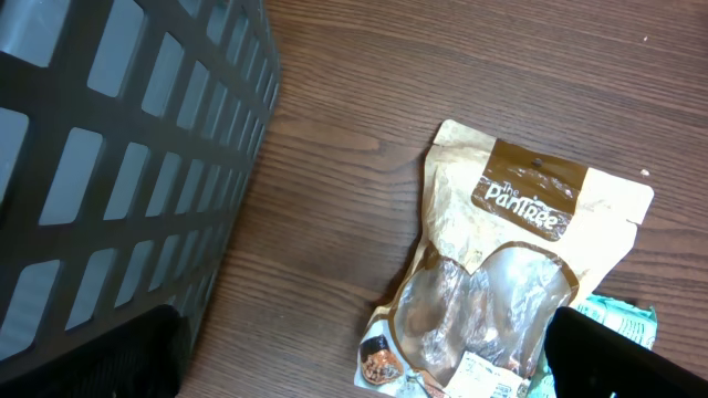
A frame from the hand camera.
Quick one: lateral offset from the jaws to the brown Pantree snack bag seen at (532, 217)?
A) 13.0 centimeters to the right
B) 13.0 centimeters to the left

A) 13.0 centimeters to the right

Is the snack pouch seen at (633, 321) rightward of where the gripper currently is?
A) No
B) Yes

B) Yes

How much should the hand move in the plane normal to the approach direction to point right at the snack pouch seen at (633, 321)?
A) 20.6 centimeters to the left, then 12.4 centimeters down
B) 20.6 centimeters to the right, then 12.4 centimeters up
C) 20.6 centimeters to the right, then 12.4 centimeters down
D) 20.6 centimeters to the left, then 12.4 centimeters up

C) 20.6 centimeters to the right, then 12.4 centimeters down

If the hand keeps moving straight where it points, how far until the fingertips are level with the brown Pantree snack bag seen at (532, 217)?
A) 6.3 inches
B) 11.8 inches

A) 6.3 inches

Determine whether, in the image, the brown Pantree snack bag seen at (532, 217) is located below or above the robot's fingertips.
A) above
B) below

A) above

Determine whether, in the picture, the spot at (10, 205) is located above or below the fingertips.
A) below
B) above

B) above

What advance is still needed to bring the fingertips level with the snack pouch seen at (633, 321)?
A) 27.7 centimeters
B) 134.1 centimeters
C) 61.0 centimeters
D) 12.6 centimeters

D) 12.6 centimeters

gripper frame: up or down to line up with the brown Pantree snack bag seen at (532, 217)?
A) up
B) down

B) down

